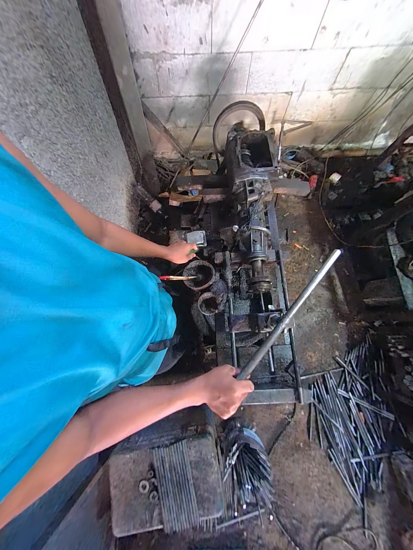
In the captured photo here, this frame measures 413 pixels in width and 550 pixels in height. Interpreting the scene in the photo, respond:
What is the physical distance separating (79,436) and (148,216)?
145.1 cm

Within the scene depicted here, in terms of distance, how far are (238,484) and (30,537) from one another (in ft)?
2.645

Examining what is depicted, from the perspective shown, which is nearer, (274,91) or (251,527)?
(251,527)

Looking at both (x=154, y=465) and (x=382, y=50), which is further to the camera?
(x=382, y=50)

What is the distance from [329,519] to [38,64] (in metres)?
2.607

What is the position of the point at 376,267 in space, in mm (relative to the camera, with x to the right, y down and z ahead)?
(1216, -51, 1254)

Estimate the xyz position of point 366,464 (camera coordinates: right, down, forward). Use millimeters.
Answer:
(985, 1170, 1081)

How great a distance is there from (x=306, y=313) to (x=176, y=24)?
1936 millimetres

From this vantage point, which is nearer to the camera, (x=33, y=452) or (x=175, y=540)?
(x=33, y=452)

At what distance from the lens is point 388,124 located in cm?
143.1

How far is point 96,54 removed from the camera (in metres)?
0.955

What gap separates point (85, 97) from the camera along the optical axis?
0.883 m

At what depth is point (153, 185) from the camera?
59.46 inches

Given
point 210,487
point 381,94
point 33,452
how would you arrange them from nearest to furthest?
point 33,452
point 210,487
point 381,94

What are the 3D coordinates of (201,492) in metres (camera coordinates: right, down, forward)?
(-0.023, 0.952, 0.765)

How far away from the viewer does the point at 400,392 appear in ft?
3.620

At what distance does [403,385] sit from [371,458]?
1.621ft

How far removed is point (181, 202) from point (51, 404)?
1382 mm

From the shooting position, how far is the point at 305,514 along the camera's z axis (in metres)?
1.035

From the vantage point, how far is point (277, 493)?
1053mm

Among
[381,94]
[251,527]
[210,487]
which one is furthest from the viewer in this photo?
[381,94]

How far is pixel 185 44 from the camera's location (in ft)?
3.380

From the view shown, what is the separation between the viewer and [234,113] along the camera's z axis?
744mm
